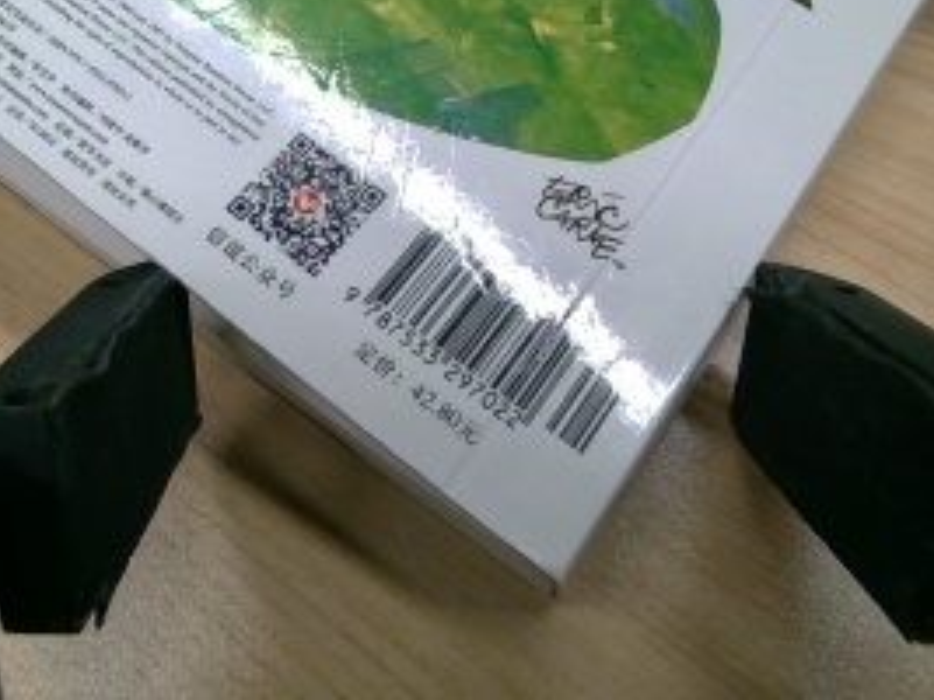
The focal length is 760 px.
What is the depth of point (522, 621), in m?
0.10
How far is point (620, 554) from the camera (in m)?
0.10
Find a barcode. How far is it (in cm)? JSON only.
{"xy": [435, 288], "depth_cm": 9.6}
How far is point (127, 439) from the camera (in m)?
0.07
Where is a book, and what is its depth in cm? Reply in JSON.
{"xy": [446, 96], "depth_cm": 10.5}
